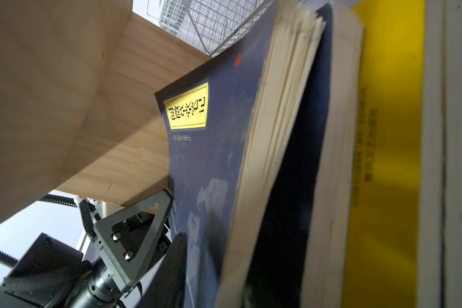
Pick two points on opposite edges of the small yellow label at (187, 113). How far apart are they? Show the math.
Real size ~ 2.7 cm
Endpoints: (186, 91), (189, 128)
Size in the image = sqrt((189 - 186)**2 + (128 - 91)**2) = 37 px
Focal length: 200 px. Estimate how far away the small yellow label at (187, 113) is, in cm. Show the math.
Depth = focal length * real size / size in the image = 200 * 2.7 / 37 = 14.6 cm
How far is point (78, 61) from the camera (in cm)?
14.4
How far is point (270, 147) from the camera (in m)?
0.06
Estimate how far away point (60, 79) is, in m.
0.13
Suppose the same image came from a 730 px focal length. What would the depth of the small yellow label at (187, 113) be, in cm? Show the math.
Depth = focal length * real size / size in the image = 730 * 2.7 / 37 = 53.3 cm
